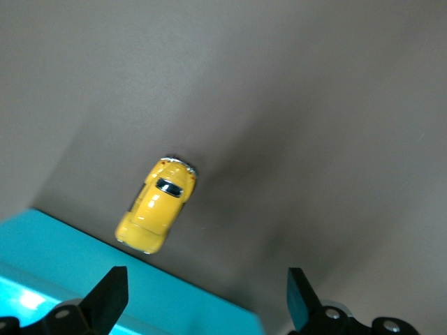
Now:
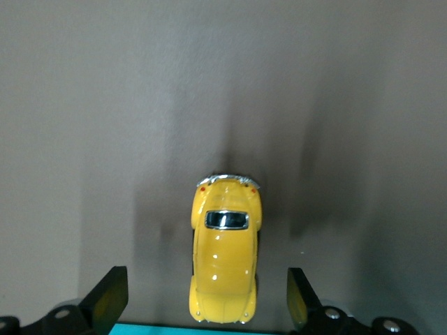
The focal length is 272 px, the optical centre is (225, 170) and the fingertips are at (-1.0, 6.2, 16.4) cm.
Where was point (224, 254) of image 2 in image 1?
[157, 207]
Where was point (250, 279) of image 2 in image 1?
[165, 230]
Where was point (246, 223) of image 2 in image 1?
[179, 195]
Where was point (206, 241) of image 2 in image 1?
[150, 194]
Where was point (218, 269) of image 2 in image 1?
[149, 214]
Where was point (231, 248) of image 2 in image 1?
[162, 205]
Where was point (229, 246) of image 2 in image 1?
[162, 203]
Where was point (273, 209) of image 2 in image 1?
[200, 194]
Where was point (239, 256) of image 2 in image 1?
[165, 212]
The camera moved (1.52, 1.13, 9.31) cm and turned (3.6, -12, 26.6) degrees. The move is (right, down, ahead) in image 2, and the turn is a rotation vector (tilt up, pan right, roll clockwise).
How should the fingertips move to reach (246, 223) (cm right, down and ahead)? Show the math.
In image 1: (179, 195)
Lens distortion: small
With the camera's turn undone = (179, 195) rotated by (-3.6, 12, -26.6) degrees = (254, 217)
Disparity in x = 254 - 246 = 8 px, too small to triangulate
Depth ≈ 15.5 cm
Right of the camera = (x - centre x) * depth / focal length = (246 - 225) * 15.5 / 272 = 1.2 cm
Down from the camera = (y - centre y) * depth / focal length = (223 - 170) * 15.5 / 272 = 3.0 cm
Offset = (right, down, depth) - fingertips = (1.2, 3.0, 15.5) - (-1.0, 6.2, 16.4) = (2.2, -3.2, -0.9) cm
Between the fingers? no
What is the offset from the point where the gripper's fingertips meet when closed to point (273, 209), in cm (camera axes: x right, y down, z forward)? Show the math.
In image 1: (200, 194)
Lens distortion: small
With the camera's turn undone = (200, 194) rotated by (-3.6, 12, -26.6) degrees = (273, 207)
Disparity in y = 207 - 209 = -2 px, too small to triangulate
Depth ≈ 18.8 cm
Right of the camera = (x - centre x) * depth / focal length = (273 - 225) * 18.8 / 272 = 3.3 cm
Down from the camera = (y - centre y) * depth / focal length = (209 - 170) * 18.8 / 272 = 2.7 cm
Offset = (right, down, depth) - fingertips = (3.3, 2.7, 18.8) - (-1.0, 6.2, 16.4) = (4.3, -3.5, 2.4) cm
Between the fingers? no
